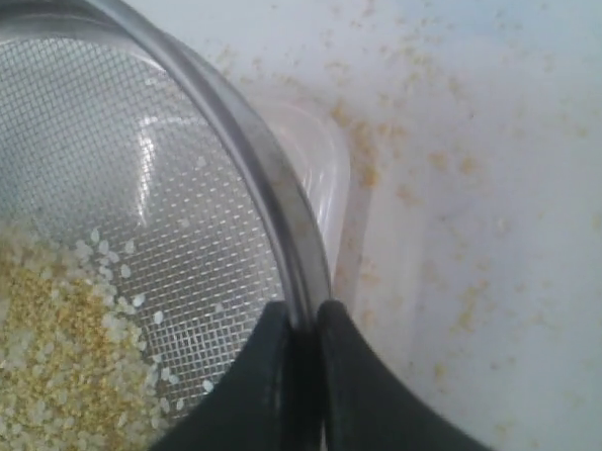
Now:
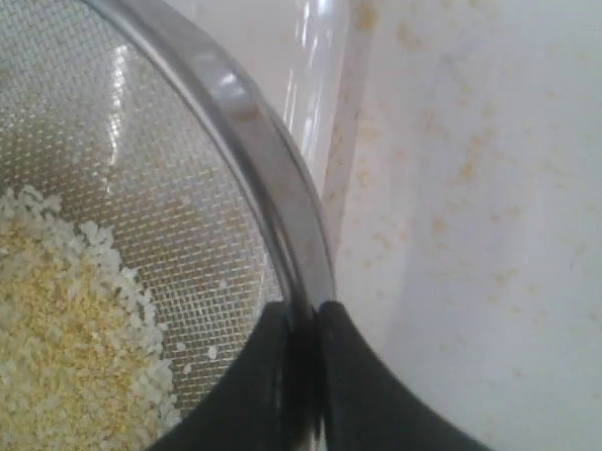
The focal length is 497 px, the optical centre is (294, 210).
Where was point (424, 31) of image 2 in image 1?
[423, 192]
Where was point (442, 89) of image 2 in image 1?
[441, 244]
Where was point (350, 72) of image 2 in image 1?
[355, 223]
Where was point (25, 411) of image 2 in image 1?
out of view
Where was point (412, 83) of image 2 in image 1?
[412, 236]
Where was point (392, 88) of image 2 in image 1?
[394, 240]
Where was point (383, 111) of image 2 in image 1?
[386, 261]
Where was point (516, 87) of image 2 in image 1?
[510, 246]
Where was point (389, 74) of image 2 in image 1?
[391, 227]
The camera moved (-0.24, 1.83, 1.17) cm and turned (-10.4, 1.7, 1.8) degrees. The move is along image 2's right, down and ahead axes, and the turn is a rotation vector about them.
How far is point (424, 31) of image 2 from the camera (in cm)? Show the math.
Match in image 1: (423, 192)
Lens distortion: small
Corrected for the turn = (423, 192) rotated by (10.4, -1.7, -1.8) degrees = (408, 97)
Shift in y = 97 - 31 = 66 px
Pixels from centre = 97 - 210 = -113 px
Depth = (focal length * move down - pixels from centre * move ahead) / shift = (497 * 1.83 - (-113) * 1.17) / 66 = (909.51 - (-132.21)) / 66 = 1041.72 / 66 = 15.8 cm
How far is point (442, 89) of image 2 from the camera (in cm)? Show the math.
Match in image 1: (441, 244)
Lens distortion: small
Corrected for the turn = (441, 244) rotated by (10.4, -1.7, -1.8) degrees = (425, 149)
Shift in y = 149 - 89 = 60 px
Pixels from centre = 149 - 210 = -61 px
Depth = (focal length * move down - pixels from centre * move ahead) / shift = (497 * 1.83 - (-61) * 1.17) / 60 = (909.51 - (-71.37)) / 60 = 980.88 / 60 = 16.3 cm
